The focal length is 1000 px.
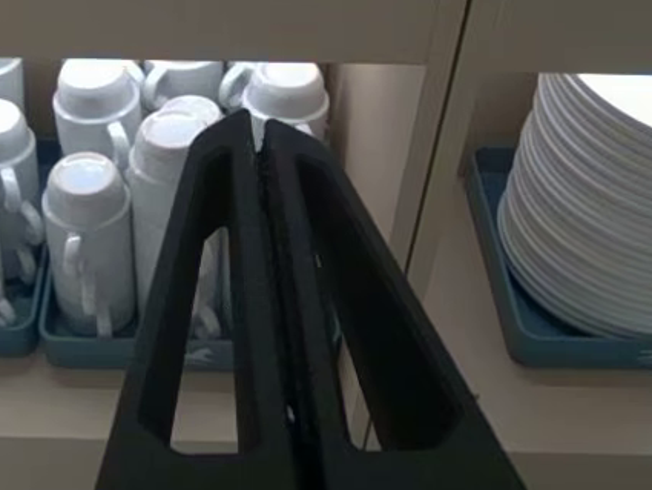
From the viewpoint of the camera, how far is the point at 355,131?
0.81m

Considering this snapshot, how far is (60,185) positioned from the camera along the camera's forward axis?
2.603ft

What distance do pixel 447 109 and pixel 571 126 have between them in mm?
285

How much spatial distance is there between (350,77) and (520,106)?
32.2cm

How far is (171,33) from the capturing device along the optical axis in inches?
21.20

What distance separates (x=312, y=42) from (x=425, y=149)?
0.11m

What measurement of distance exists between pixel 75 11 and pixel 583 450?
0.60m

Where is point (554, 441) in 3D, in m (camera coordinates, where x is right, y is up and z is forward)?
(0.190, -0.166, 0.906)

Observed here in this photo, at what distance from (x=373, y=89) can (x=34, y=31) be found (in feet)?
0.94

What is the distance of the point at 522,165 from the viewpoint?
3.138 ft

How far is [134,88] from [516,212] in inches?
15.02

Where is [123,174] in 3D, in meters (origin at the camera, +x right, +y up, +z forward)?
(-0.173, 0.061, 0.835)

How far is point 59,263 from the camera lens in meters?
0.84

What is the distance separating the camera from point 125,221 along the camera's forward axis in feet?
2.70

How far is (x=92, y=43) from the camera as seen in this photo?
53.7 centimetres

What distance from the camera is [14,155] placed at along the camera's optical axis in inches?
33.33

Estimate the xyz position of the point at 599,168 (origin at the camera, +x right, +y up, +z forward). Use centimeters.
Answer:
(21.8, 6.5, 85.8)

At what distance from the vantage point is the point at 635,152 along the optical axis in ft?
2.71
